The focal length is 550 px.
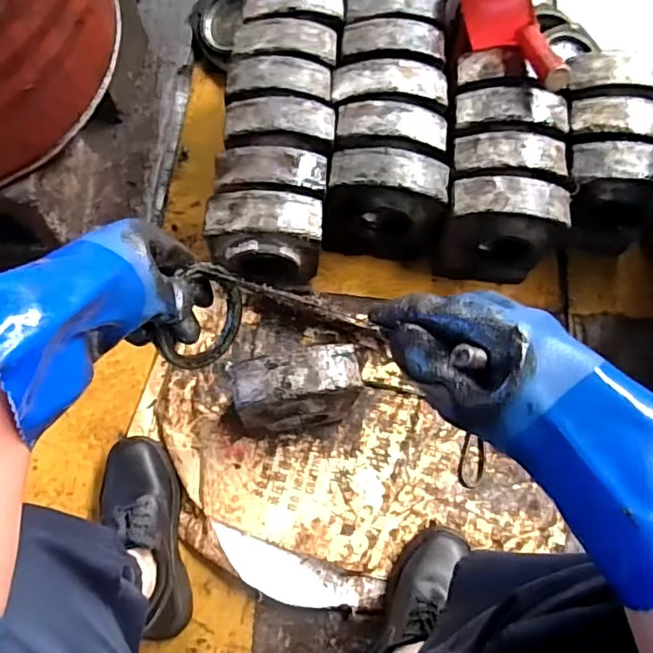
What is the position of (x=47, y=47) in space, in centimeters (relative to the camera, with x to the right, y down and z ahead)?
(-30.9, -30.5, 61.1)

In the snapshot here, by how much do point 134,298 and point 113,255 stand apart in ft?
0.10

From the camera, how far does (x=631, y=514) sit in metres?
0.29

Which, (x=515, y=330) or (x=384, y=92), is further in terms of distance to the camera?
(x=384, y=92)

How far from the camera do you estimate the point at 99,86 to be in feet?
2.36

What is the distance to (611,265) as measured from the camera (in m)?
0.89

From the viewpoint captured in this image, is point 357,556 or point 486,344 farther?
point 357,556

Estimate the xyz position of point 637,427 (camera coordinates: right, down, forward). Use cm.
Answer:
(16.5, 5.5, 29.8)

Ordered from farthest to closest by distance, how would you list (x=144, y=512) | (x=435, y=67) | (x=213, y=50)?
(x=213, y=50) → (x=435, y=67) → (x=144, y=512)

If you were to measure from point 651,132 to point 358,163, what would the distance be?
0.40 meters

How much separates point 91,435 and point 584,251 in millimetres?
800

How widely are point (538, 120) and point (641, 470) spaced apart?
24.62 inches

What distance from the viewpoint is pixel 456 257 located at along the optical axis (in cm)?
85.0

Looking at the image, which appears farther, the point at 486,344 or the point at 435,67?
the point at 435,67

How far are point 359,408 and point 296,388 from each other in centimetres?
19.7

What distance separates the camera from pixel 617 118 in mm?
799

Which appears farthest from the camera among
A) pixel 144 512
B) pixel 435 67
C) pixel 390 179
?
pixel 435 67

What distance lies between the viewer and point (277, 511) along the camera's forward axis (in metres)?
0.74

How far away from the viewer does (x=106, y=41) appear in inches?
28.00

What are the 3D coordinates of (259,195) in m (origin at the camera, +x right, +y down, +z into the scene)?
(-0.091, -0.170, 0.732)

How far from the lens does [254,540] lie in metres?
0.72

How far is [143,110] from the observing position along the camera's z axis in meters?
0.93

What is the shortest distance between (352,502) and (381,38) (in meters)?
0.66
